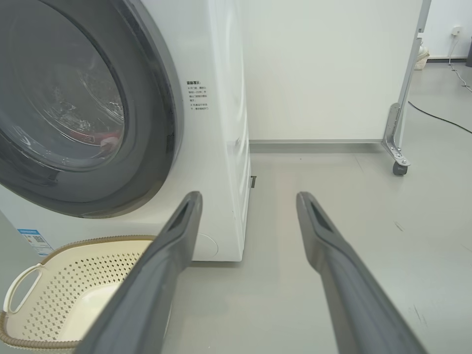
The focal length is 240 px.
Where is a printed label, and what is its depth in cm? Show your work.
Pixel: (197, 89)
Edges: (196, 80), (199, 110)
Span in pixels = sqrt((199 - 196)**2 + (110 - 80)**2) = 30 px
Actual span ~ 4.2 cm
Distance = focal length * actual span / span in pixels = 240 * 4.2 / 30 = 33.6 cm
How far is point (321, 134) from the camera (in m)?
0.990
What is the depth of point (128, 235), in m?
0.540
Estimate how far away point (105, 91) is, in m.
0.423
